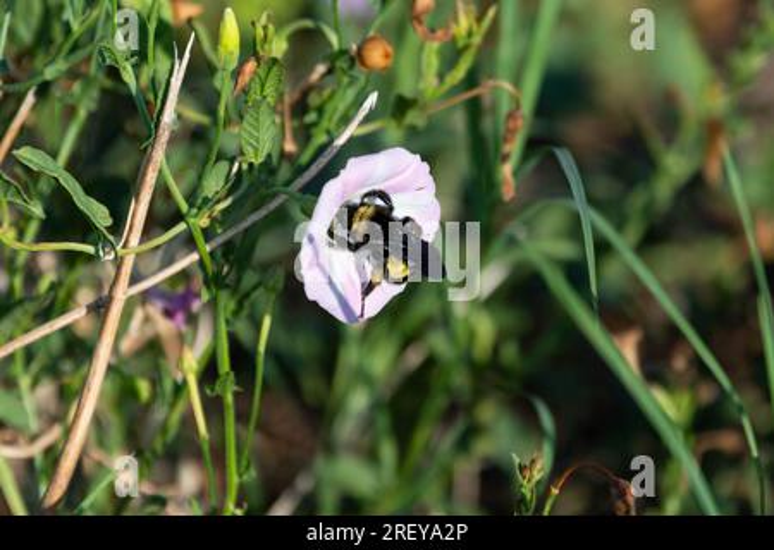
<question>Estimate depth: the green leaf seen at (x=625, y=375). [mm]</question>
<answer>312 mm</answer>
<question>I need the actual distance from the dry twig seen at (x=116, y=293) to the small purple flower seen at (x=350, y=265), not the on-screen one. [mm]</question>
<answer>33 mm</answer>
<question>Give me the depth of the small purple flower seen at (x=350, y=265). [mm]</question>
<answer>282 mm</answer>
